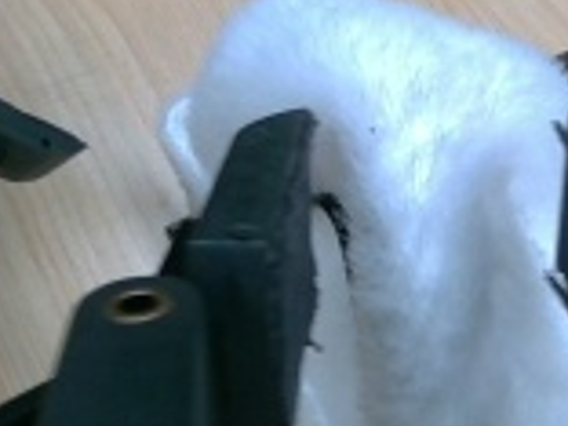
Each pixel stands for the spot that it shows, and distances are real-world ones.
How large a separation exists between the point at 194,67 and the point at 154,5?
0.140 ft

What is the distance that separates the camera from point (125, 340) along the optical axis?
67 millimetres

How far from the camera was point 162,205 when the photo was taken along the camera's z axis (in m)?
0.331

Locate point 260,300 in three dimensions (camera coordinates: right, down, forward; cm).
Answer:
(-0.2, 0.8, 7.5)

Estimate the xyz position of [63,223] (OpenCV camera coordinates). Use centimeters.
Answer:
(-8.6, 0.3, 32.5)

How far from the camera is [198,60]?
0.367m

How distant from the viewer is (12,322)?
30.5cm

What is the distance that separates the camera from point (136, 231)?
0.326 m

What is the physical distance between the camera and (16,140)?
0.690ft

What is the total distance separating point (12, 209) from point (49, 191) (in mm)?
15

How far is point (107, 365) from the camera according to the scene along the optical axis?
0.065m

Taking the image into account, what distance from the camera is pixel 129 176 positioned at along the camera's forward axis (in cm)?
33.6

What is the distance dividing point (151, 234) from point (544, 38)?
0.215m

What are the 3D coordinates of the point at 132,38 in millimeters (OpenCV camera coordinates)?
(-70, -82, 371)

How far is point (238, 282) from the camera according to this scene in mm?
74
